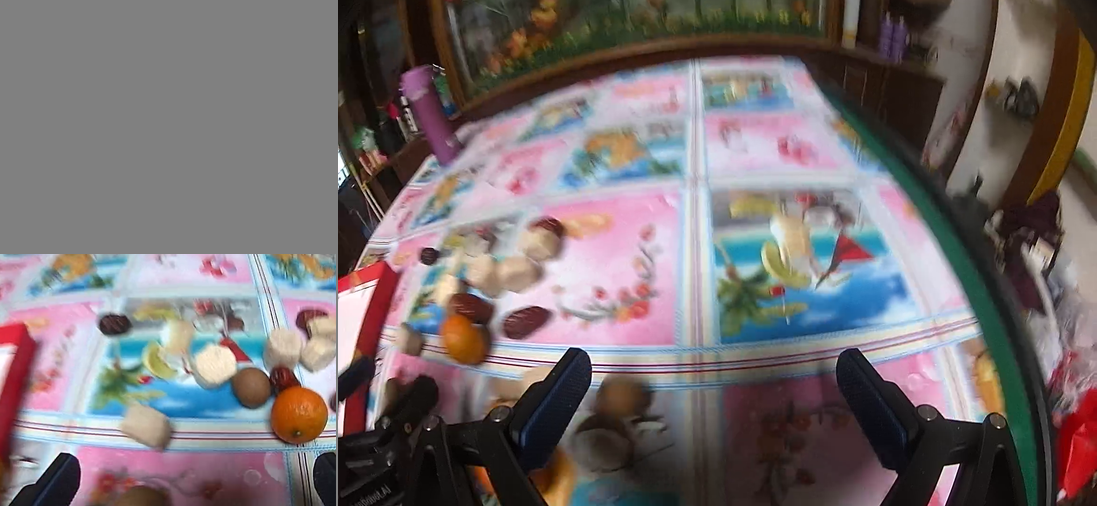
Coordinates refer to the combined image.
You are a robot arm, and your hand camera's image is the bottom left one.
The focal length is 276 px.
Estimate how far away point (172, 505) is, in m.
0.133
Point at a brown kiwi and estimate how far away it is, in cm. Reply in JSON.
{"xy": [251, 386], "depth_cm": 16.0}
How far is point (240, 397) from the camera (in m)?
0.163
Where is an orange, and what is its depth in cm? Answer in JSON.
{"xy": [298, 415], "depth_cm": 13.5}
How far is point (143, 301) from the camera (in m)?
0.245
